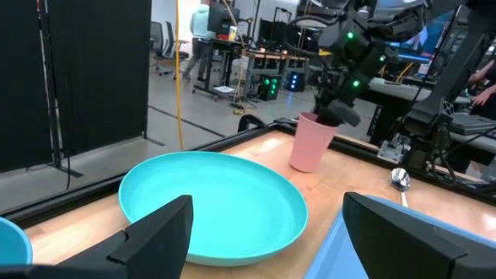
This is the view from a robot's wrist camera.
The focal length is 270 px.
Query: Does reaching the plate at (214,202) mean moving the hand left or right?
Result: Left
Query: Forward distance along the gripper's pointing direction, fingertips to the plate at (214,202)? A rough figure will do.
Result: 26 centimeters
